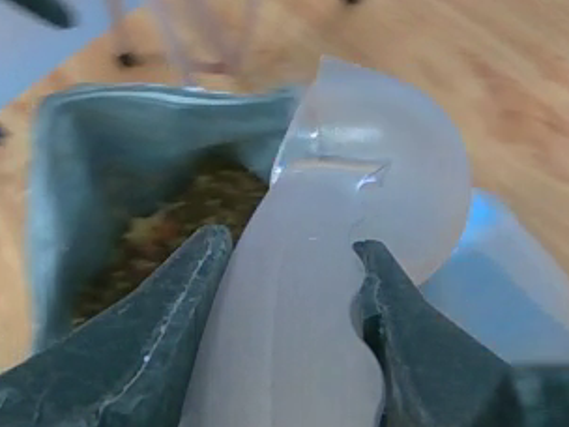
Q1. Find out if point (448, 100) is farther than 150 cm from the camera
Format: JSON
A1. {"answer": false}

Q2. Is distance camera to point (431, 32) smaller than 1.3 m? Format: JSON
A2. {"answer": true}

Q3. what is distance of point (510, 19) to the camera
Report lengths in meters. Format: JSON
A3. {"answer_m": 0.742}

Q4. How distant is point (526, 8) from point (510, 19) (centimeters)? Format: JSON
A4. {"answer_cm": 1.9}

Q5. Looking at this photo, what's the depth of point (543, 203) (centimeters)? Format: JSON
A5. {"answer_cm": 64.0}

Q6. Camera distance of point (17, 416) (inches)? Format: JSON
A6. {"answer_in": 2.9}

